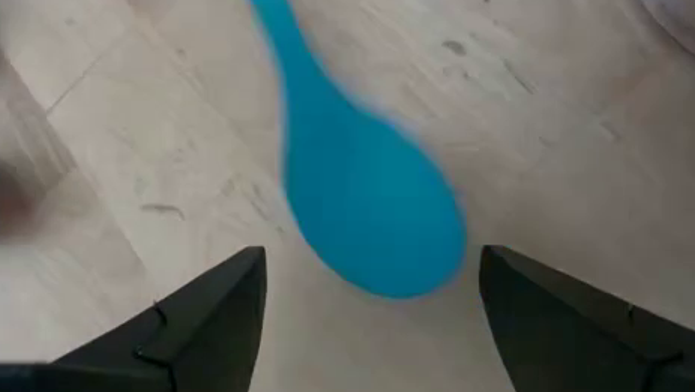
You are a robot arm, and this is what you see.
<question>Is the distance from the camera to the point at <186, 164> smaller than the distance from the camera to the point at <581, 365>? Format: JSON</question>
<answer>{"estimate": false}</answer>
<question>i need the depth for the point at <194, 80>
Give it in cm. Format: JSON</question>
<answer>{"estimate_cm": 15}</answer>
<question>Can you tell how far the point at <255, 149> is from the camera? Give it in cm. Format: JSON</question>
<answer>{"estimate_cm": 14}</answer>
